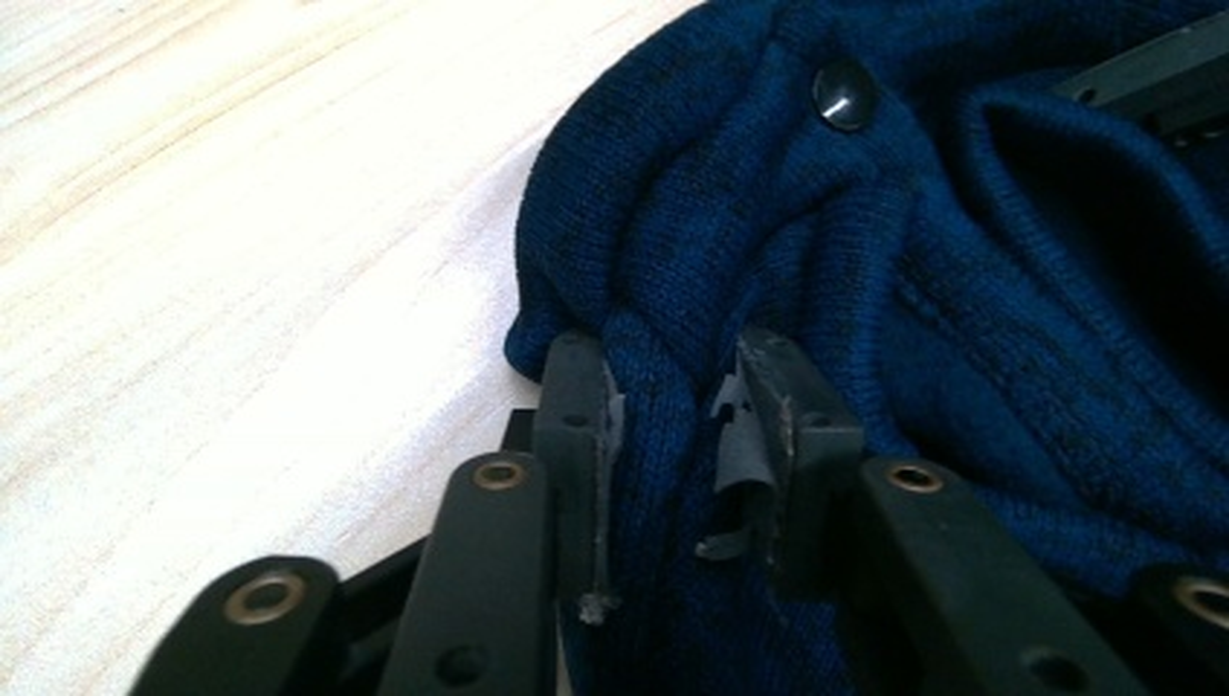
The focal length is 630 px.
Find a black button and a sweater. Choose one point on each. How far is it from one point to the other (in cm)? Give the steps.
Black button: at (844, 97), depth ≈ 10.2 cm
Sweater: at (1018, 291), depth ≈ 9.3 cm
Gap across the image ≈ 4.0 cm
Depth gap = 10.2 − 9.3 = 0.9 cm
Distance = √(gap across the image² + depth gap²) = √(4.0² + 0.9²) = 4.1 cm
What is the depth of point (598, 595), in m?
0.080
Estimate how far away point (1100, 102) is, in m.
0.099
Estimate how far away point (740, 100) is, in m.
0.095
